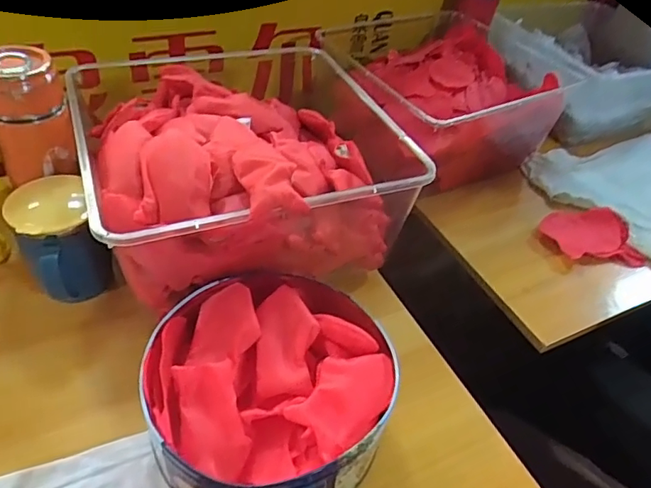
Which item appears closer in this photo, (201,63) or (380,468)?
(380,468)

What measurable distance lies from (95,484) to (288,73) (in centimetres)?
65.9

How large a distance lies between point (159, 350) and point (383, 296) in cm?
24.6

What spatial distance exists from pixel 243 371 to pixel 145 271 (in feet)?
0.387

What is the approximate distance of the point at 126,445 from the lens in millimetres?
413

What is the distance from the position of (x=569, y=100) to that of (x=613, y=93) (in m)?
0.062

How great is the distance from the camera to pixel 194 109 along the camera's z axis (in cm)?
54.4

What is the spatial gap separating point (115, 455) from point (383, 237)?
311mm

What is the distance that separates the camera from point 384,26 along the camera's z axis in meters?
0.872

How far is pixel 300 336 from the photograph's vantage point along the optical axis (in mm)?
434

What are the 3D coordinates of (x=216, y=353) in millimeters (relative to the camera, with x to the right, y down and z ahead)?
(-88, 89, 428)

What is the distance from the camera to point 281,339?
435mm

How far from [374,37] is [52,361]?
2.274 ft

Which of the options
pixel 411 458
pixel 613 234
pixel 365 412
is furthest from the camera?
pixel 613 234

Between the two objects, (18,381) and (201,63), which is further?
(201,63)

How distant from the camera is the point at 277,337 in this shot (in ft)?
1.432

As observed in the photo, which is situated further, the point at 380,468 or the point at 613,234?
the point at 613,234

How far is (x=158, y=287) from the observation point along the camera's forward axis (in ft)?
1.495

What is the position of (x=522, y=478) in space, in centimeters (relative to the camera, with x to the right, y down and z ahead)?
(16.3, 19.4, 43.1)

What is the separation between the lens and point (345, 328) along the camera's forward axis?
43.6 cm

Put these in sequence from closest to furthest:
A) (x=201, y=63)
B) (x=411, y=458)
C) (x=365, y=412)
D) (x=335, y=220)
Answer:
(x=365, y=412) → (x=411, y=458) → (x=335, y=220) → (x=201, y=63)

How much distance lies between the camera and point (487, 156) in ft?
2.412

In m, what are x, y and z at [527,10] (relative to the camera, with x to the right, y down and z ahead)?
(0.356, -0.411, 0.916)
